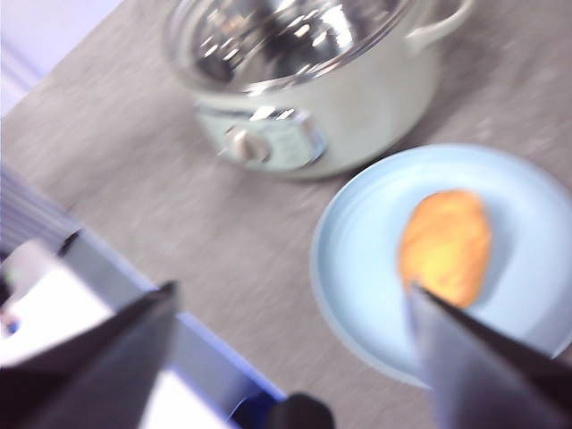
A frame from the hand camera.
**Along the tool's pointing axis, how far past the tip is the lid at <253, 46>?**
Approx. 37.0 centimetres

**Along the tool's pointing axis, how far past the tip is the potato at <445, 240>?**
Approx. 13.2 centimetres

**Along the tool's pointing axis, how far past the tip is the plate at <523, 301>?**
Approx. 13.3 centimetres

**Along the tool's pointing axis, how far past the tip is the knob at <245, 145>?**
Approx. 22.2 centimetres

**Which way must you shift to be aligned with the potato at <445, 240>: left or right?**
Right

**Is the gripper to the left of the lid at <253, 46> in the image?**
No

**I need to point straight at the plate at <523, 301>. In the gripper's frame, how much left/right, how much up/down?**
Right: 16.6 centimetres / down: 9.2 centimetres

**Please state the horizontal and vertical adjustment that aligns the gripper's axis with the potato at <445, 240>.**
Right: 10.3 centimetres / down: 4.4 centimetres

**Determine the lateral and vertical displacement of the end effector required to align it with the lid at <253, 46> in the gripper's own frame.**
Left: 4.3 centimetres / up: 8.2 centimetres

